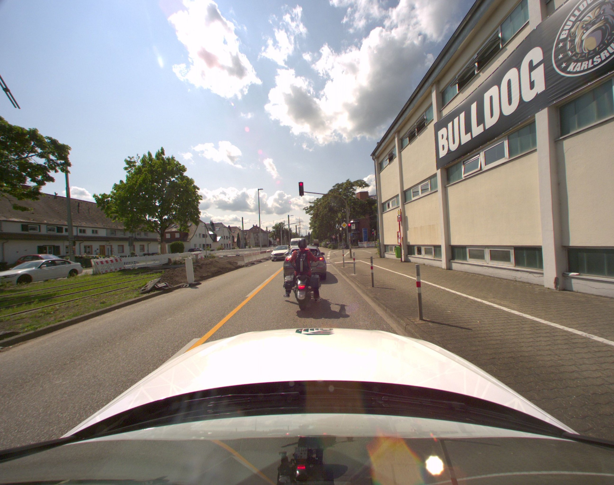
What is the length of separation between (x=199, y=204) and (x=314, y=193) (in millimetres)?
16283

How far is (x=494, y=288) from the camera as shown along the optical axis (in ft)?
19.4

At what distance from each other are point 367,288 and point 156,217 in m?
25.5

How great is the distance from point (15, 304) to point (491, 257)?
15.3 meters

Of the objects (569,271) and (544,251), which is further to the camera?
(544,251)

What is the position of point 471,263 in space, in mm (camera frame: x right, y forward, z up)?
(5836, 8379, -817)

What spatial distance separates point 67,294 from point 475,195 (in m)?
15.6

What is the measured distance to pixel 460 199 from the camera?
29.0 ft

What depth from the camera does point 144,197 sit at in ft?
69.1

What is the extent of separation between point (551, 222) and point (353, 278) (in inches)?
223

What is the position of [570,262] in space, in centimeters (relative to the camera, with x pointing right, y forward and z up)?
(599, 530, -48)

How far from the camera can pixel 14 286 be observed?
11384 millimetres

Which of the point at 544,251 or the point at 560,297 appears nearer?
the point at 560,297

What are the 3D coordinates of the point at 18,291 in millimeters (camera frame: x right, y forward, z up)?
(-13161, 10338, -2249)

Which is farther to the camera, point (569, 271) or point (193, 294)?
point (193, 294)

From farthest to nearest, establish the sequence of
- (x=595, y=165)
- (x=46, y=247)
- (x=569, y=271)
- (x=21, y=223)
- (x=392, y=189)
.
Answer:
(x=46, y=247)
(x=21, y=223)
(x=392, y=189)
(x=569, y=271)
(x=595, y=165)

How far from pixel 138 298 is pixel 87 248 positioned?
39.3m

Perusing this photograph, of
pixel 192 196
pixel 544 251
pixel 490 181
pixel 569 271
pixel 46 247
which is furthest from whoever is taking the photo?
pixel 46 247

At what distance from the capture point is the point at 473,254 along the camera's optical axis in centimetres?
834

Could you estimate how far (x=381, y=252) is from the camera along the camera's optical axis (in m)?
18.4

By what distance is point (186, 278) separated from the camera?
10.7 meters

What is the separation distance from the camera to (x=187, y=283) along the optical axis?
10.0 meters

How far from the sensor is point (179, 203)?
915 inches
